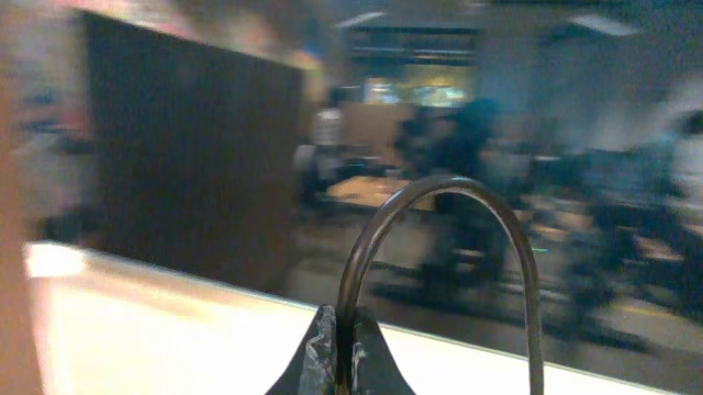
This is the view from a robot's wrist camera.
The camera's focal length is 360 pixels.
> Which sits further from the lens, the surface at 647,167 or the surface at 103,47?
The surface at 647,167 is farther.
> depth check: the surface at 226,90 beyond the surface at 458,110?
No.
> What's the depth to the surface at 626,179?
The depth is 1.55m.
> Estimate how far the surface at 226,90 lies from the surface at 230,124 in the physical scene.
Approximately 0.13m.
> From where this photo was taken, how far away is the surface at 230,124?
It's roughly 1.39m from the lens.
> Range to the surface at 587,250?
I'd say 1.60m.
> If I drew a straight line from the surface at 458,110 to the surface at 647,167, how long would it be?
About 0.85m apart.
